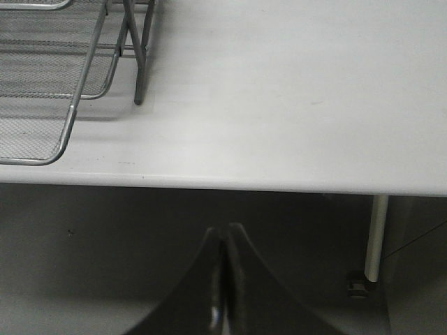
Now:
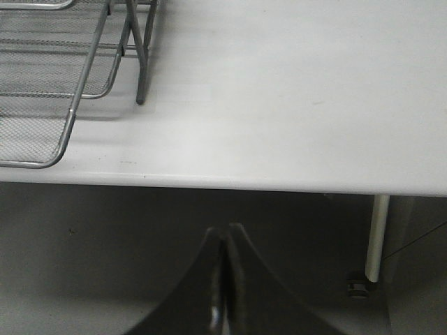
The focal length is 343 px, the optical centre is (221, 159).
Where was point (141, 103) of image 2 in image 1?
[139, 104]
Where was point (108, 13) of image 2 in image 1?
[106, 13]
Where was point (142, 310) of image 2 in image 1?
[143, 310]
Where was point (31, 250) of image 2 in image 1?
[31, 250]
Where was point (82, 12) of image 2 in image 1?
[80, 13]
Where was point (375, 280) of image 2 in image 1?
[374, 279]
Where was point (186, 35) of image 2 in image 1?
[185, 36]
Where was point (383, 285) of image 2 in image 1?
[382, 284]
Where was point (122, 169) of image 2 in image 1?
[120, 170]
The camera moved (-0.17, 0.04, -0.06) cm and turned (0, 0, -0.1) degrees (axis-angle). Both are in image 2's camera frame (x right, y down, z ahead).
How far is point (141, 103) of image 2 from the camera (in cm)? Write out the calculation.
Same point in image 1: (139, 104)
Lens distortion: small
Without the rotation = (139, 104) rotated by (0, 0, 0.1) degrees = (139, 104)
Parallax in x = 139 - 141 = -2 px, too small to triangulate
Estimated depth: about 47.9 cm
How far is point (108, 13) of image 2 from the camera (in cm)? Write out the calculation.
Same point in image 1: (106, 13)
Lens distortion: small
Without the rotation = (106, 13) rotated by (0, 0, 0.1) degrees = (106, 13)
Parallax in x = 106 - 108 = -2 px, too small to triangulate
Estimated depth: about 38.3 cm
